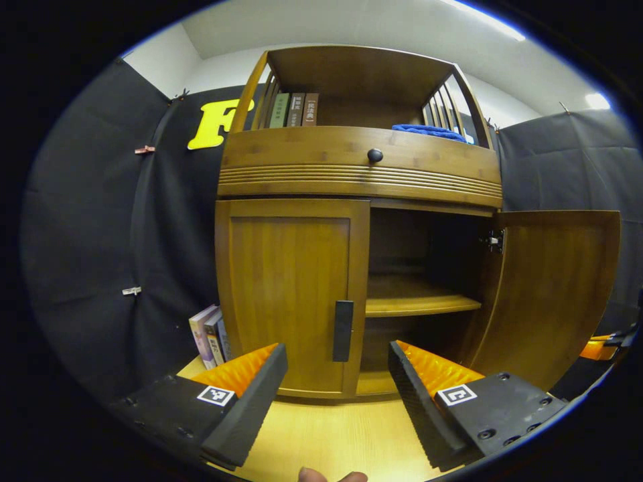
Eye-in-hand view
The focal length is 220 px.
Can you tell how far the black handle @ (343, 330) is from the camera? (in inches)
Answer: Somewhere near 14.0 in.
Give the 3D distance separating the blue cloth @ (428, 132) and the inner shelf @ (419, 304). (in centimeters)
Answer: approx 44.7 cm
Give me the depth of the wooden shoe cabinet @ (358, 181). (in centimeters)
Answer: Depth: 34.6 cm.
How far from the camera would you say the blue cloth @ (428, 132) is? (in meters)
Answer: That's 0.401 m.
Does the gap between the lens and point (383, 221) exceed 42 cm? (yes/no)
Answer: yes
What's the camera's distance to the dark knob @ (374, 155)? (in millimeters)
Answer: That's 324 mm.
